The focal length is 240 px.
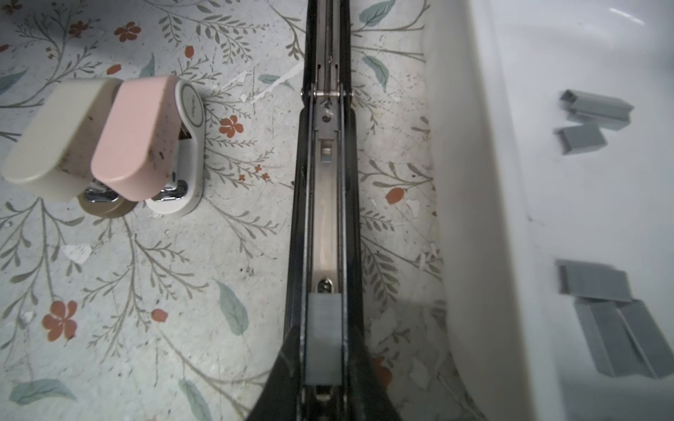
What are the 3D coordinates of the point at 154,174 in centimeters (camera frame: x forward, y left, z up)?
(9.9, 7.1, 1.2)

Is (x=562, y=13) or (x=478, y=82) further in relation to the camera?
(x=562, y=13)

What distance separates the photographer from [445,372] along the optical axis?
0.10 meters

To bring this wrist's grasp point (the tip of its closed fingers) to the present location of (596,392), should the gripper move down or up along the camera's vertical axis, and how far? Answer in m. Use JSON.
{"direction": "down", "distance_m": 0.024}

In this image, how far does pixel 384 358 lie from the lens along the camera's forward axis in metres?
0.11

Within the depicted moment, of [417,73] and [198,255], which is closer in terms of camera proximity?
[198,255]

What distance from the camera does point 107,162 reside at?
0.09 meters

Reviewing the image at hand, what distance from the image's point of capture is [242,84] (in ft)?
0.48

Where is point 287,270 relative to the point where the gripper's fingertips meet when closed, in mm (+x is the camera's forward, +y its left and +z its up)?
(24, 18, 19)

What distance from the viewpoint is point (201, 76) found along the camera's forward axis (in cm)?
15.0

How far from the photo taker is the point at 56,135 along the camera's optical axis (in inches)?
3.88

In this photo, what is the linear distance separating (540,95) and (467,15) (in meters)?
0.10

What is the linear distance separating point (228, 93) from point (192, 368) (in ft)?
0.46

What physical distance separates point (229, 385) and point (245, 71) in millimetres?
162

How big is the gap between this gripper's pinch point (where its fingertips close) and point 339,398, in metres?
0.02

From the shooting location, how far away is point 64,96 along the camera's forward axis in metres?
0.11

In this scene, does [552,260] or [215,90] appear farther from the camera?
[215,90]

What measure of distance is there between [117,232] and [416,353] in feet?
0.53

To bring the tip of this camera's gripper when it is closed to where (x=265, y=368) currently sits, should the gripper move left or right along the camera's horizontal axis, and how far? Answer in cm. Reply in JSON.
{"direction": "left", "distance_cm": 2.6}

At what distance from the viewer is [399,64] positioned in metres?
0.15

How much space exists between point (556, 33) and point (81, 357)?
31.1 cm

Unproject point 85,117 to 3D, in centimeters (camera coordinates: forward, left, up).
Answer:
(10.3, 10.5, 3.6)

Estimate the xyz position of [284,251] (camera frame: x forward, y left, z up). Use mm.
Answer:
(121, 21, -23)

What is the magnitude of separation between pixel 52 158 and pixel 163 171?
39 mm

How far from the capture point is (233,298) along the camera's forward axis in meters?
0.12

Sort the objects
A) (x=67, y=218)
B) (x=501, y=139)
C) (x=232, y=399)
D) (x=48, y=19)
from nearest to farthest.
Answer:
1. (x=501, y=139)
2. (x=232, y=399)
3. (x=67, y=218)
4. (x=48, y=19)

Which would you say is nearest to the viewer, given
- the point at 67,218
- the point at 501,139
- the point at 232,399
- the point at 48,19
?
the point at 501,139
